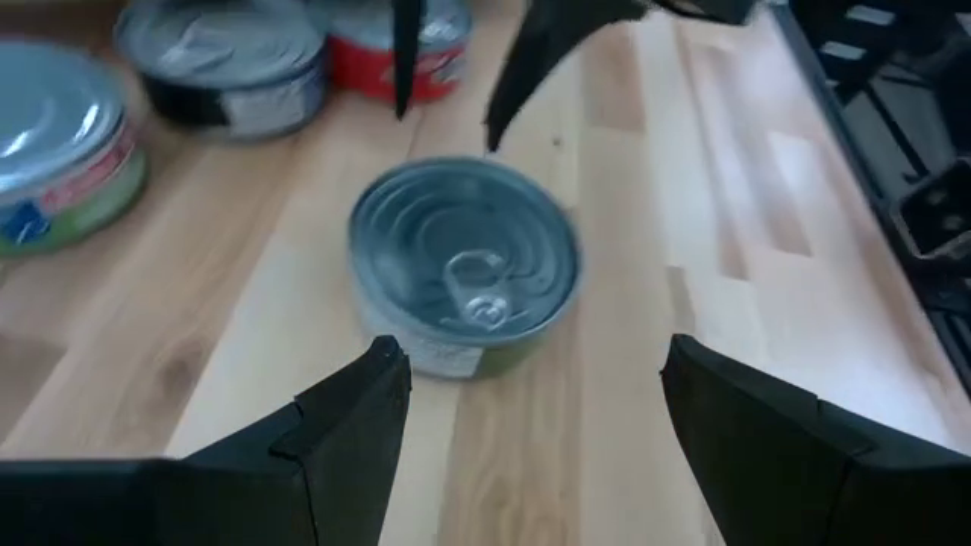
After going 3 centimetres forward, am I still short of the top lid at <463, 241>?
yes

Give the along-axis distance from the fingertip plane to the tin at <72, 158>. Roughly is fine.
8 centimetres

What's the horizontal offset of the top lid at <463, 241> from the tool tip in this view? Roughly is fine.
left by 2 centimetres

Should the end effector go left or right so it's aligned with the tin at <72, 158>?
left

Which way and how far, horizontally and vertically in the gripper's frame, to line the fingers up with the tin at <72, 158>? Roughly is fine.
left by 16 centimetres, up by 4 centimetres

